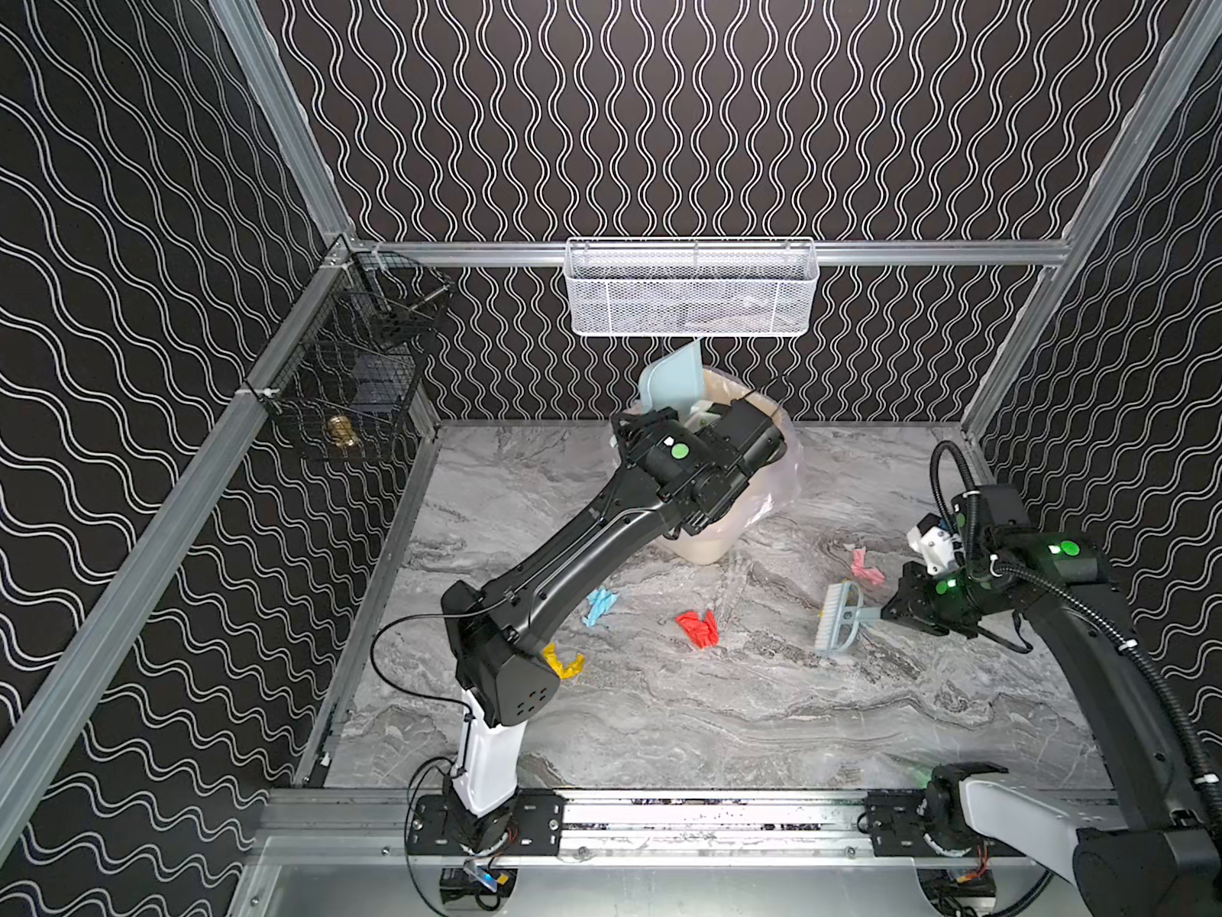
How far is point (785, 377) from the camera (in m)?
1.18
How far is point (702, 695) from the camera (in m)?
0.87
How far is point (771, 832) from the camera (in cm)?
77.0
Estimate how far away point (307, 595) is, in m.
0.86
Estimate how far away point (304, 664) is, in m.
0.86
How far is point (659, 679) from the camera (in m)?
0.89
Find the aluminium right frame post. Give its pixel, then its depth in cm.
(1187, 51), 72.2 cm
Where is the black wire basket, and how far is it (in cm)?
(346, 375), 94.1 cm
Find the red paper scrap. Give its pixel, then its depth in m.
(703, 630), 0.911 m
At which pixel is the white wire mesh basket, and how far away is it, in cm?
(719, 287), 103.9 cm
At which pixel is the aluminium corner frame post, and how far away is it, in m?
(265, 63), 0.733 m
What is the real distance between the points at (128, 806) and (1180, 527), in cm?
125.1
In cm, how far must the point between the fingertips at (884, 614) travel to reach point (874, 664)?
19.0
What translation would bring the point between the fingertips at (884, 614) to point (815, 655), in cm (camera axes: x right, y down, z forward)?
-5.2, 10.1, 15.6
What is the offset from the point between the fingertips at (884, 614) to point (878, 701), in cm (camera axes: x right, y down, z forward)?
3.4, 16.0, 11.6
